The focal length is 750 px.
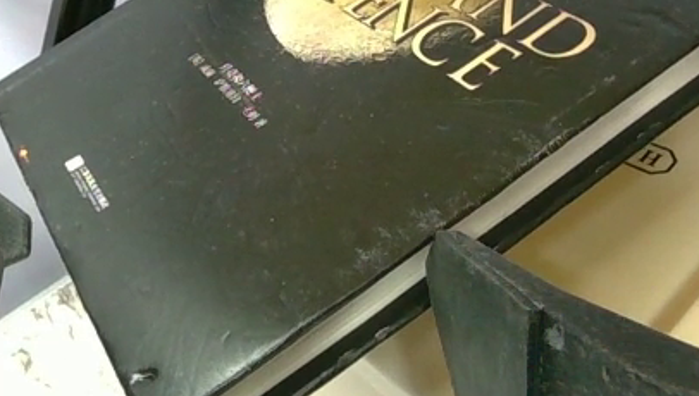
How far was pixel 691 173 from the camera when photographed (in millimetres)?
198

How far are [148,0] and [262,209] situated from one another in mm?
103

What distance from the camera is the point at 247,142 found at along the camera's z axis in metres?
0.174

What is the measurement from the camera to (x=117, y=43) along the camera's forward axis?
216 millimetres

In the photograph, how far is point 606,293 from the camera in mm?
184

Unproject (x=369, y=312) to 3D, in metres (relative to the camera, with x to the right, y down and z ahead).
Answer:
(0.003, 0.022, 0.146)

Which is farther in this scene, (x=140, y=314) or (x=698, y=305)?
(x=698, y=305)

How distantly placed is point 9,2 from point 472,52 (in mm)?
371

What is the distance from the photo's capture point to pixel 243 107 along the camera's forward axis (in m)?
0.182

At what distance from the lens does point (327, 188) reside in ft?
0.519

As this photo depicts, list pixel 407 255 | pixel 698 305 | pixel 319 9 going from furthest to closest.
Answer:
pixel 319 9, pixel 698 305, pixel 407 255

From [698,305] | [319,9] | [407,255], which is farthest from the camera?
[319,9]

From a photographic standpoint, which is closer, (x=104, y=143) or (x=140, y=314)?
(x=140, y=314)

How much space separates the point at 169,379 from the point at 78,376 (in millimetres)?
390

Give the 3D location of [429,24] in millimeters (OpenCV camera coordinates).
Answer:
(19, -42, 182)

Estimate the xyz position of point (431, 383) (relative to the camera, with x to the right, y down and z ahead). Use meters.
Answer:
(0.018, 0.043, 0.181)

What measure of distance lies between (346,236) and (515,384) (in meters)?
0.050

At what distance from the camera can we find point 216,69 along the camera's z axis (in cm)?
19.4

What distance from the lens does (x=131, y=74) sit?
203 mm

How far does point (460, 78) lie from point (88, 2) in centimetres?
21.1

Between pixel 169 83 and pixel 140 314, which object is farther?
pixel 169 83

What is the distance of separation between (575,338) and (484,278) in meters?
0.028

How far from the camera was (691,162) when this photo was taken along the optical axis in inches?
7.86
